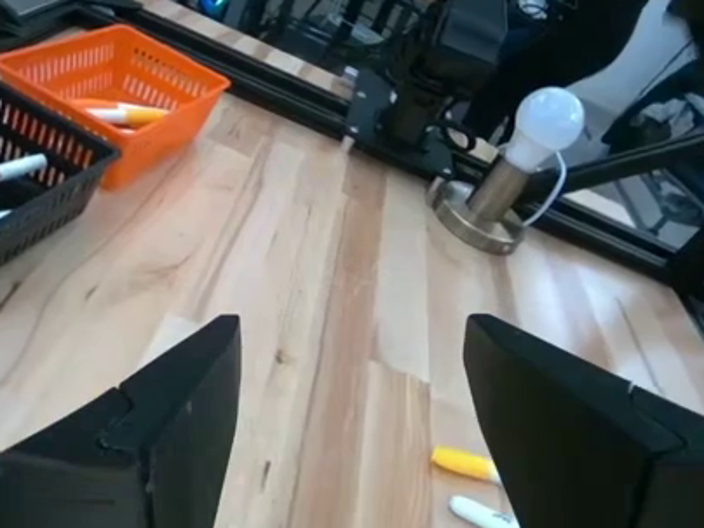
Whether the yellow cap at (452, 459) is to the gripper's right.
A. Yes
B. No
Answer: A. Yes
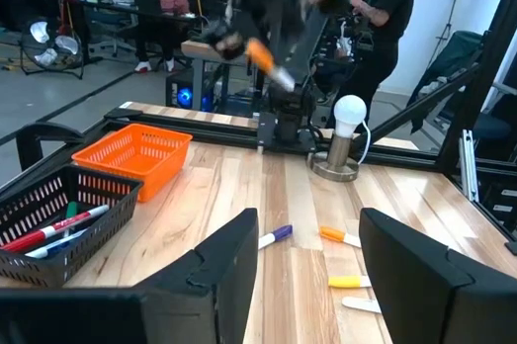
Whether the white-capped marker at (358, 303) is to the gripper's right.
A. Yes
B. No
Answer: A. Yes
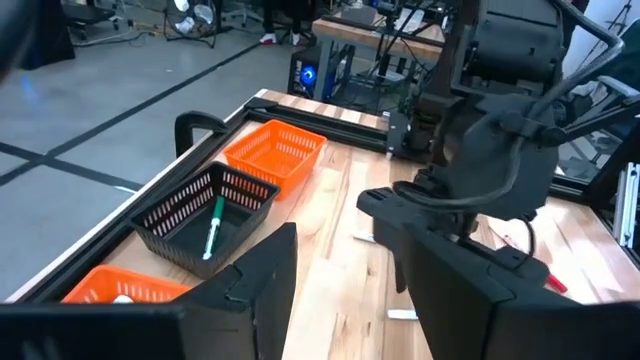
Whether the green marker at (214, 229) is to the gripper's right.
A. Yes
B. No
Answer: B. No
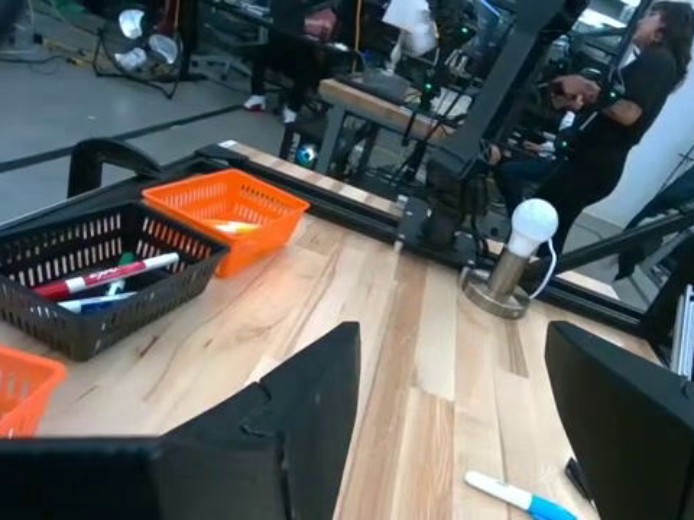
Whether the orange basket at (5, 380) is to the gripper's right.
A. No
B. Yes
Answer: A. No
